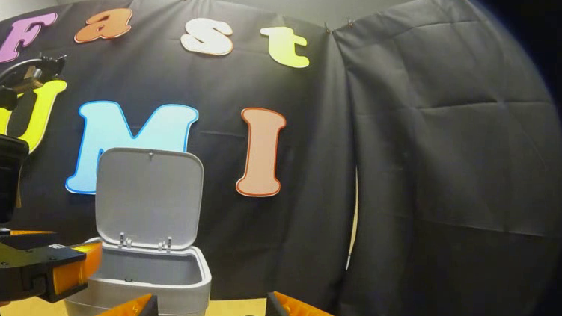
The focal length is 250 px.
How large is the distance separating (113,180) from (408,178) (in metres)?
0.77

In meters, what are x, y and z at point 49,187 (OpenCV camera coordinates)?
(-0.602, 0.061, 0.401)

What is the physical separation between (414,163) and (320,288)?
0.59 meters

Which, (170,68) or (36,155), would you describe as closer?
(36,155)

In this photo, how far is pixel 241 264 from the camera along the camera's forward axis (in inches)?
26.46

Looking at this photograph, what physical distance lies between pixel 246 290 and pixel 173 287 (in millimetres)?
598

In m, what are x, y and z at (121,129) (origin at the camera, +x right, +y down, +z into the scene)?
(-0.404, -0.102, 0.517)

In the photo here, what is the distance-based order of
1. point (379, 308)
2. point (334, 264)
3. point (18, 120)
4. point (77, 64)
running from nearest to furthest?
point (18, 120) → point (77, 64) → point (379, 308) → point (334, 264)

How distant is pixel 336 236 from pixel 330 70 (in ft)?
2.39

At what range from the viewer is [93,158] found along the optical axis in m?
0.47

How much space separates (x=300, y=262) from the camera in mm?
735

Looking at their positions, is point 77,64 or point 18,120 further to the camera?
point 77,64

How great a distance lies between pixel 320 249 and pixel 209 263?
385 millimetres

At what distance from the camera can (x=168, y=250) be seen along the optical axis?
0.36 m

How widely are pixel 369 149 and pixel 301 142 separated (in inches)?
9.52

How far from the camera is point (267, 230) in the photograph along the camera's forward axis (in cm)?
72.1

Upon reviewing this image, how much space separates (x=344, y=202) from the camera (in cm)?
80.9

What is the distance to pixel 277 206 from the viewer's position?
2.429 ft

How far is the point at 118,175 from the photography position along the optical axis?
332 millimetres

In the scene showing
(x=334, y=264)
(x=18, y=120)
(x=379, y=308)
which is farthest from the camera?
(x=334, y=264)

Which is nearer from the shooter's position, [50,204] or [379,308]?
[50,204]

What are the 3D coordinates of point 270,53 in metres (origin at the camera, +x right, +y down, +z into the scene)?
(-0.011, -0.450, 0.828)

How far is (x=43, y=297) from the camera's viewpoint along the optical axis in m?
0.07
